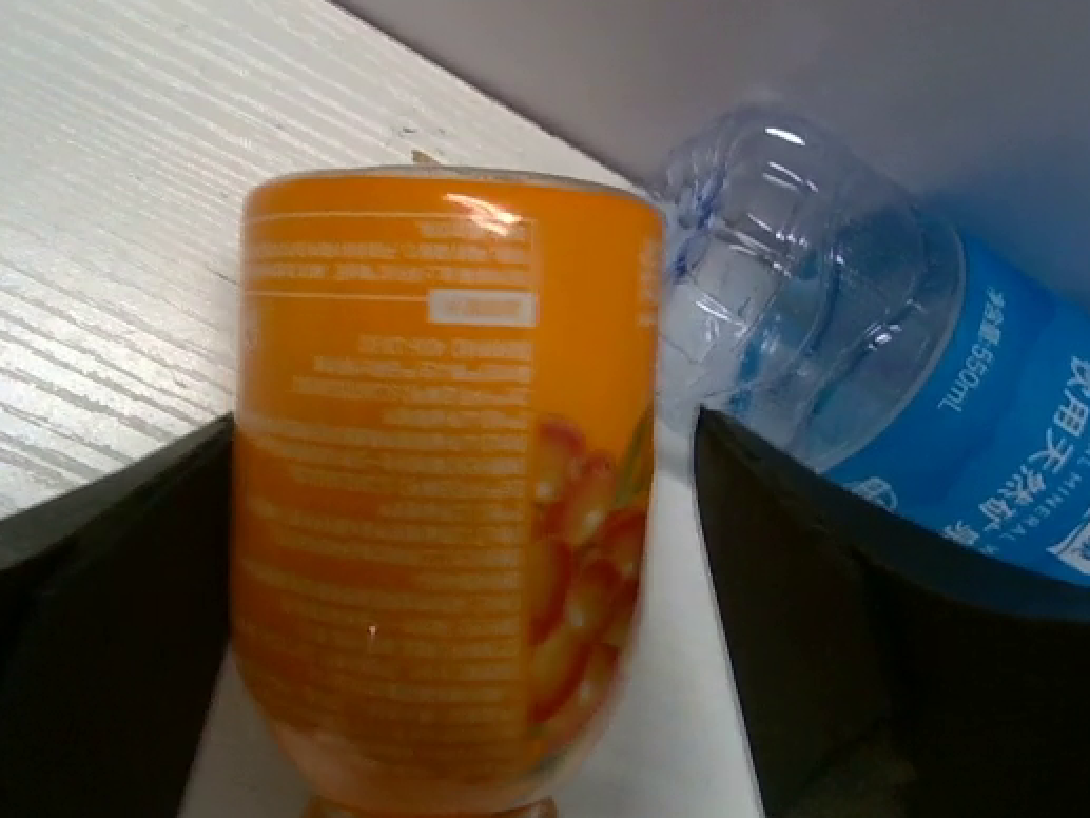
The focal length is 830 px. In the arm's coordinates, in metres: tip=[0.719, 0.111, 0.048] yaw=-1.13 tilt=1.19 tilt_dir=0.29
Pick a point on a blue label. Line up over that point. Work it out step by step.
Blue label: at (1036, 448)
Where the gripper would land: (480, 427)
Gap right in the image ~ 0.088 m
Gap up in the image ~ -0.005 m
Image right, in the arm's axes = (cos(yaw), sin(yaw)) = (cos(-1.13), sin(-1.13)) = (0.427, -0.904)
Image up, in the arm's axes = (-sin(yaw), cos(yaw)) = (0.904, 0.427)
Move = gap right * image right + gap up * image up = 0.088 * (0.427, -0.904) + (-0.005) * (0.904, 0.427) = (0.033, -0.082) m
Goal = tip + move = (0.719, 0.111) + (0.033, -0.082) = (0.752, 0.029) m
Length of the move = sqrt(0.033**2 + (-0.082)**2) = 0.088 m
Lined up to begin with (within 0.02 m)? 0.088 >= 0.02, so no
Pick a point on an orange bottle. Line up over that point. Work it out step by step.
Orange bottle: at (445, 439)
Where the gripper would land: (480, 427)
Gap right in the image ~ -0.021 m
Gap up in the image ~ -0.011 m
Image right, in the arm's axes = (cos(yaw), sin(yaw)) = (cos(-1.13), sin(-1.13)) = (0.427, -0.904)
Image up, in the arm's axes = (-sin(yaw), cos(yaw)) = (0.904, 0.427)
Move = gap right * image right + gap up * image up = -0.021 * (0.427, -0.904) + (-0.011) * (0.904, 0.427) = (-0.019, 0.014) m
Goal = tip + move = (0.719, 0.111) + (-0.019, 0.014) = (0.700, 0.125) m
Length of the move = sqrt((-0.019)**2 + 0.014**2) = 0.024 m
Lined up to begin with (within 0.02 m)? 0.024 >= 0.02, so no
